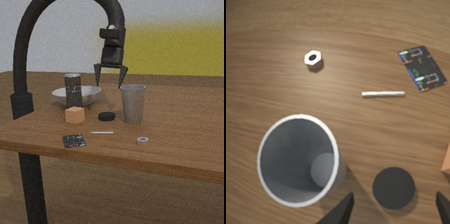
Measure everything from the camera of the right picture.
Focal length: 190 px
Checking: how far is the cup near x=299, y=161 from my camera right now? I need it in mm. The cup near x=299, y=161 sits about 218mm away.
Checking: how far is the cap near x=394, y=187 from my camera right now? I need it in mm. The cap near x=394, y=187 sits about 202mm away.
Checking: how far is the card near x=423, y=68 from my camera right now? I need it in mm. The card near x=423, y=68 sits about 273mm away.
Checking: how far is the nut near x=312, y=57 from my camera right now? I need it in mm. The nut near x=312, y=57 sits about 316mm away.
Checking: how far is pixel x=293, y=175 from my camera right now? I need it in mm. Pixel x=293, y=175 sits about 198mm away.
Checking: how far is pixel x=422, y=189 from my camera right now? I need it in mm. Pixel x=422, y=189 sits about 207mm away.
